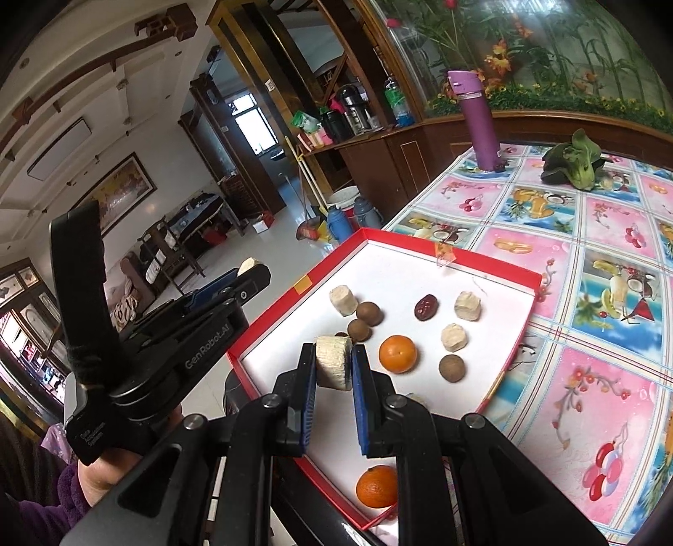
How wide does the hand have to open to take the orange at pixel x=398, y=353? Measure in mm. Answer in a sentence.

The breadth of the orange at pixel x=398, y=353 is about 32 mm.

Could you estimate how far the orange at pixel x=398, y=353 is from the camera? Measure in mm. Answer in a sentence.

The depth of the orange at pixel x=398, y=353 is 201 mm.

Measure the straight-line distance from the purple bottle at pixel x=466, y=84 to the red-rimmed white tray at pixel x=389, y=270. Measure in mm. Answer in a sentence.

In the real scene, the purple bottle at pixel x=466, y=84 and the red-rimmed white tray at pixel x=389, y=270 are separated by 394 mm, point to point.

